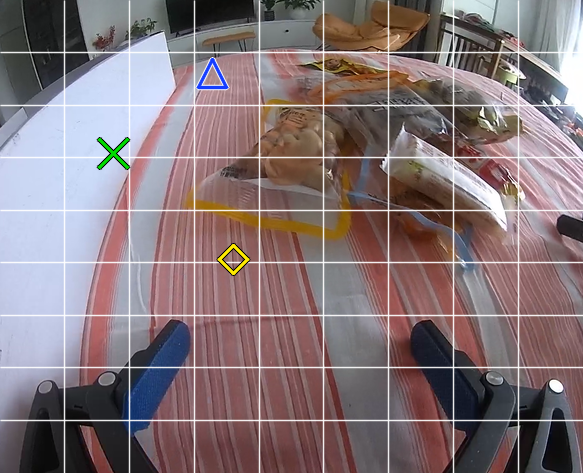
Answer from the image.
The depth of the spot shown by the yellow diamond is 12.9 cm.
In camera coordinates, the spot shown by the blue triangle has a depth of 33.3 cm.
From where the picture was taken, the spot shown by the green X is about 15.7 cm away.
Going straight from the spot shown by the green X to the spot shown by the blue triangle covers 26.0 cm.
